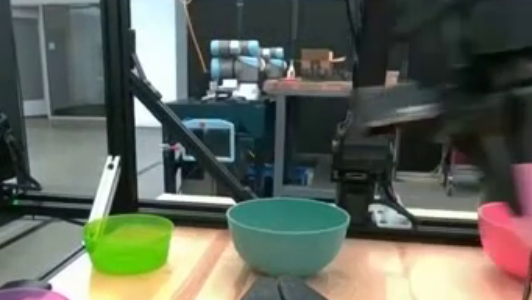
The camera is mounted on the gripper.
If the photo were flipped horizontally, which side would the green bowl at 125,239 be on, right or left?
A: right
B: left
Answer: A
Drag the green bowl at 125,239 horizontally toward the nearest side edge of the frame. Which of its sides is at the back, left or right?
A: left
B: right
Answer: B
